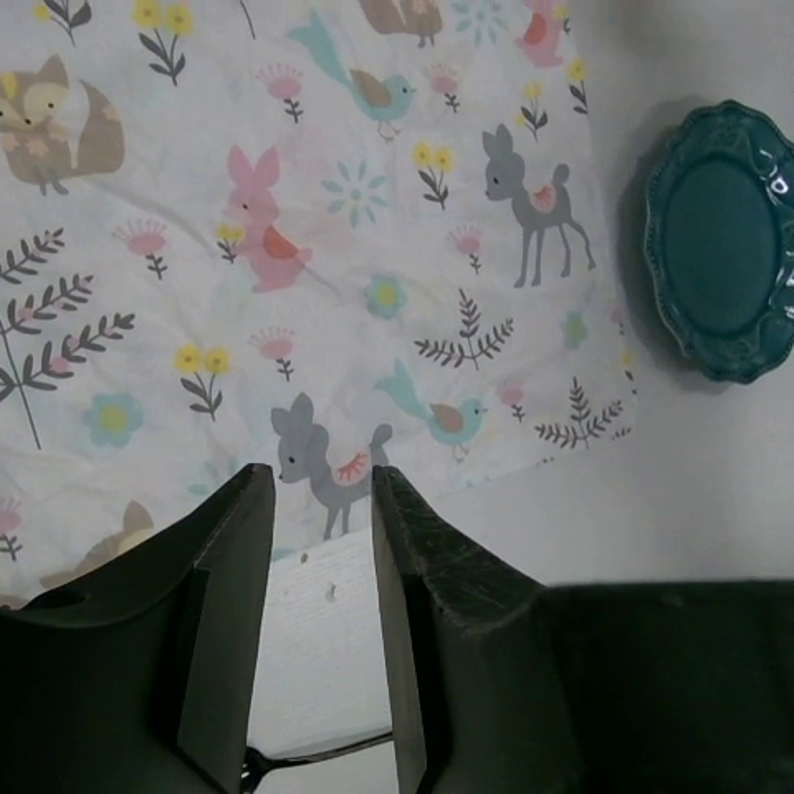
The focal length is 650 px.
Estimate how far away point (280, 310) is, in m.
0.34
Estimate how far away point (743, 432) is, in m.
0.52
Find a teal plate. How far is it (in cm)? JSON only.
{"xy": [733, 235], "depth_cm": 49.4}
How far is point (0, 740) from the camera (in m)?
0.04
